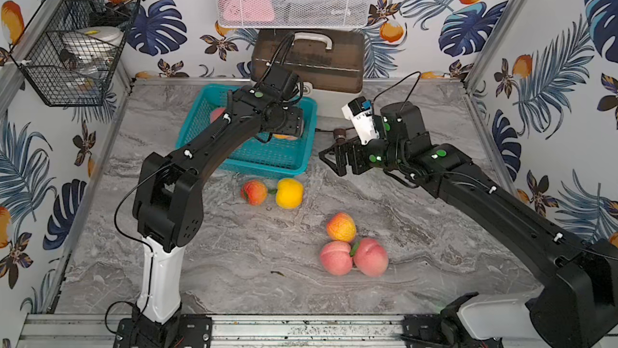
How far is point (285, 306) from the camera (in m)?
0.804
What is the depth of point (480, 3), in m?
1.048
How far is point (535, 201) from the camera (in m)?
0.959
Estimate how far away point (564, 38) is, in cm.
85.6
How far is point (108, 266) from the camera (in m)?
0.860
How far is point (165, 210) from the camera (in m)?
0.536
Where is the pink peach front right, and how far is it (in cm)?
(370, 258), 80.0 cm
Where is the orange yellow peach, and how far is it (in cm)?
(341, 226), 85.5 cm
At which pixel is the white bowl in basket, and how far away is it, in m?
(95, 46), 0.816 m
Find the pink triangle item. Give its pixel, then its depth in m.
(251, 3), 0.905 m
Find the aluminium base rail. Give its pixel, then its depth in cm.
(47, 336), 77.6 cm
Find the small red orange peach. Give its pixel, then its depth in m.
(254, 192), 0.911 m
